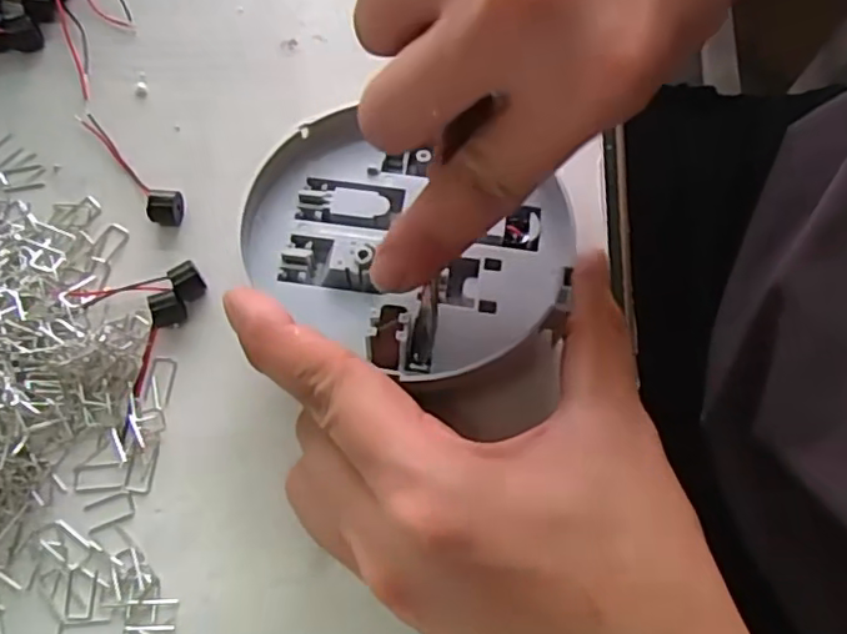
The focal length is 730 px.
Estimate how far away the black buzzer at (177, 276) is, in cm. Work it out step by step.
Opposite edges: (84, 306), (201, 275)
Actual size ≈ 4.2 cm
Size in the image = sqrt((201 - 84)^2 + (306 - 275)^2) = 121 px
Depth = focal length * actual size / size in the image = 730 * 4.2 / 121 = 25.3 cm
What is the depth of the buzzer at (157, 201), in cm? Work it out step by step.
Opposite edges: (90, 113), (171, 226)
Actual size ≈ 5.1 cm
Size in the image = sqrt((171 - 90)^2 + (226 - 113)^2) = 139 px
Depth = focal length * actual size / size in the image = 730 * 5.1 / 139 = 26.8 cm
